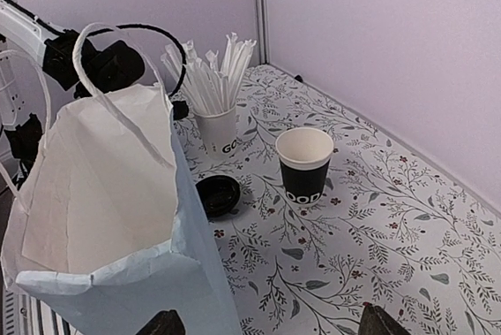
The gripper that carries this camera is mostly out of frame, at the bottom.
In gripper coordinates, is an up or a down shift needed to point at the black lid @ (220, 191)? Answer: Down.
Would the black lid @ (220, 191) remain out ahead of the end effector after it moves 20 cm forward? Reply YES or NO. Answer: YES.
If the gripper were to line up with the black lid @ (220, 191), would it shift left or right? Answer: left
